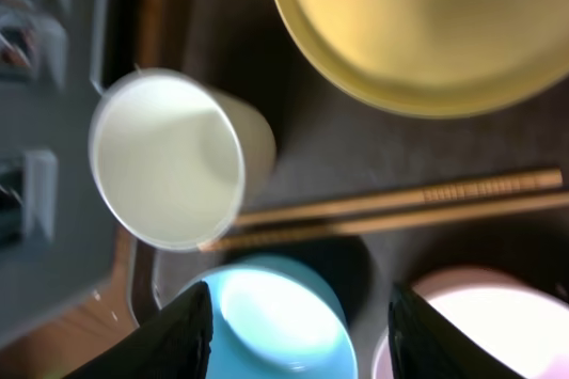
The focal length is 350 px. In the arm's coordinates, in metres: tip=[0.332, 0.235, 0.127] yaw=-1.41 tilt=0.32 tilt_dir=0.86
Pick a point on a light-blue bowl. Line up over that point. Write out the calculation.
Light-blue bowl: pixel (254, 352)
Where the gripper would land: (340, 202)
Error right in the image ≈ -0.061 m
Error up in the image ≈ -0.121 m
Image right, in the arm's axes = (cos(yaw), sin(yaw)) = (cos(-1.41), sin(-1.41)) = (0.160, -0.987)
Image up, in the arm's axes = (-sin(yaw), cos(yaw)) = (0.987, 0.160)
Move = error right · image right + error up · image up = -0.061 · (0.160, -0.987) + (-0.121) · (0.987, 0.160) = (-0.129, 0.041) m
Goal = tip + move = (0.332, 0.235) + (-0.129, 0.041) = (0.203, 0.276) m
Length of the move = √((-0.129)² + 0.041²) = 0.135 m
Lined up already (within 0.02 m)? 0.135 ≥ 0.02, so no
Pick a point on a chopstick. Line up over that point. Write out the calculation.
Chopstick: pixel (480, 209)
Where the gripper would land: (340, 202)
Error right in the image ≈ 0.084 m
Error up in the image ≈ 0.001 m
Image right, in the arm's axes = (cos(yaw), sin(yaw)) = (cos(-1.41), sin(-1.41)) = (0.160, -0.987)
Image up, in the arm's axes = (-sin(yaw), cos(yaw)) = (0.987, 0.160)
Move = error right · image right + error up · image up = 0.084 · (0.160, -0.987) + 0.001 · (0.987, 0.160) = (0.014, -0.083) m
Goal = tip + move = (0.332, 0.235) + (0.014, -0.083) = (0.346, 0.152) m
Length of the move = √(0.014² + (-0.083)²) = 0.084 m
Lined up already (within 0.02 m)? 0.084 ≥ 0.02, so no
